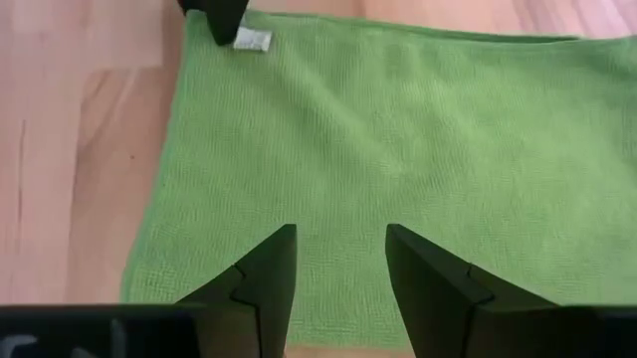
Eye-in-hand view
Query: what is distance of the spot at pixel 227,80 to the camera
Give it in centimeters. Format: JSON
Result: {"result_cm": 20.4}
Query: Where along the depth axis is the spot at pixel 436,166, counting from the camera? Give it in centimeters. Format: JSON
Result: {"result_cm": 19.6}
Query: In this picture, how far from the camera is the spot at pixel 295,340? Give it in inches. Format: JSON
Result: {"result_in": 6.3}
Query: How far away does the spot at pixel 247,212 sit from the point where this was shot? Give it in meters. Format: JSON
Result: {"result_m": 0.178}
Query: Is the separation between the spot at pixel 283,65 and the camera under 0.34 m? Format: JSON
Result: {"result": true}
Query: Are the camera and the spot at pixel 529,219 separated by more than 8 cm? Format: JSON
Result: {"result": true}
